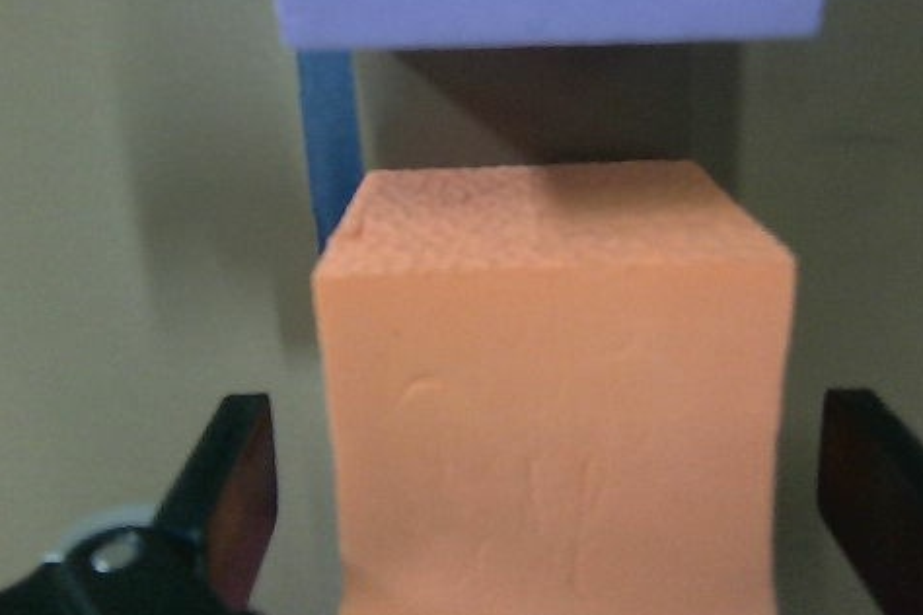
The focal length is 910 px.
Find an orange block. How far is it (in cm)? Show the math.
Pixel: (553, 339)
Edge pixels: (330, 410), (777, 410)
Size in pixels = 777 - 330 = 447 px
Real size ≈ 5.6 cm
Depth = focal length · real size / size in pixels = 910 · 5.6 / 447 = 11.4 cm
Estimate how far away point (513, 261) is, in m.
0.112
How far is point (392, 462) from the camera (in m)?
0.115
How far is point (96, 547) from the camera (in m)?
0.097
